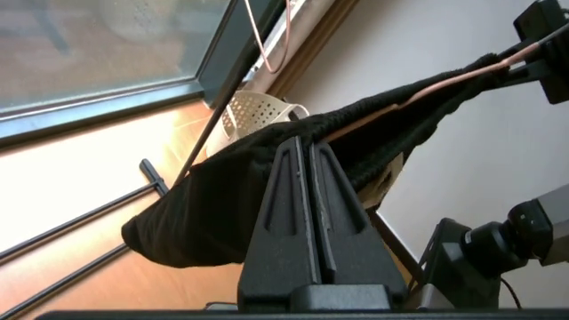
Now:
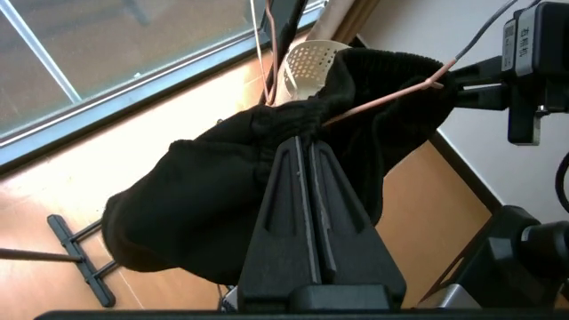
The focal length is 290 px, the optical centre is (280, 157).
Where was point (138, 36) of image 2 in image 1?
[61, 54]
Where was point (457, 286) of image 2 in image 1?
[430, 286]
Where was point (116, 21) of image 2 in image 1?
[39, 32]
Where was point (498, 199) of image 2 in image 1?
[407, 247]
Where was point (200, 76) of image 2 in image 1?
[125, 112]
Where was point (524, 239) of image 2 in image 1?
[468, 241]
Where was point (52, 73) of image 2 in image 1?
out of view
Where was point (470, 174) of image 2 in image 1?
[383, 225]
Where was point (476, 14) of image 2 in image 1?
[381, 89]
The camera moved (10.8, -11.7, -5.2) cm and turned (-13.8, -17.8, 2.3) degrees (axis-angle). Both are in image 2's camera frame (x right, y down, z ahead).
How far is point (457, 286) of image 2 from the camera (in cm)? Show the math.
Match in image 1: (430, 286)
Lens distortion: small
With the camera's turn undone = (430, 286) rotated by (13.8, 17.8, -2.3) degrees = (556, 221)
Shift in x = 556 - 457 = 99 px
Pixels from centre = 556 - 280 = 276 px
Depth = (focal length × move right - pixels from centre × move ahead) / shift = (290 × 10.8 - 276 × (-5.2)) / 99 = (3132 - (-1435.2)) / 99 = 4567.2 / 99 = 46.1 cm
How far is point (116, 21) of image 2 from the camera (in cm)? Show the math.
Match in image 1: (39, 32)
Lens distortion: small
With the camera's turn undone = (39, 32) rotated by (13.8, 17.8, -2.3) degrees = (139, -19)
Shift in y = -19 - 21 = -40 px
Pixels from centre = -19 - 157 = -176 px
Depth = (focal length × move down - pixels from centre × move ahead) / shift = (290 × (-11.7) - (-176) × (-5.2)) / (-40) = (-3393 - 915.2) / (-40) = -4308.2 / (-40) = 107.7 cm
